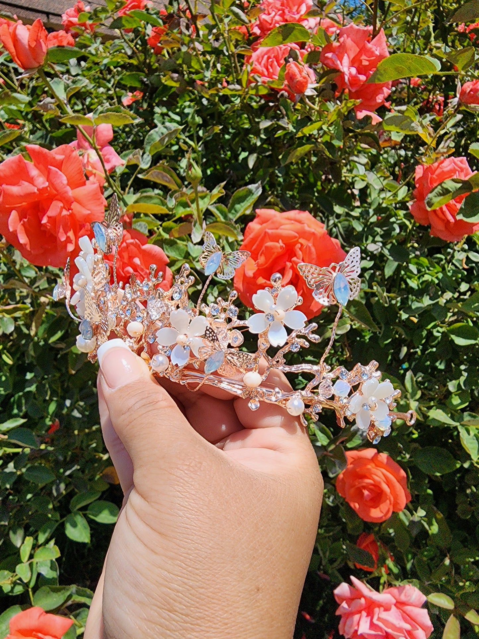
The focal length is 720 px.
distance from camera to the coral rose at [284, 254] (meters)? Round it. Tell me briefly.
The z-distance from the camera to the coral rose at [284, 254] is 0.65 m.
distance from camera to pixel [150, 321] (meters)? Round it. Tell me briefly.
The z-distance from the camera to pixel [150, 321] is 0.64 m.
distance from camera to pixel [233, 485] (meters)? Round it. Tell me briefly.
The z-distance from the camera to pixel [233, 485] is 0.55 m.
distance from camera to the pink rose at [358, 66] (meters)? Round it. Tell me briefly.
The z-distance from the camera to the pink rose at [358, 66] is 0.71 m.
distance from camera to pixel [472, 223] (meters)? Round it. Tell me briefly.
The z-distance from the camera to pixel [472, 223] is 0.69 m.
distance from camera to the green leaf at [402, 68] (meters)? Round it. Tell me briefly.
The z-distance from the camera to the green leaf at [402, 68] is 0.63 m.
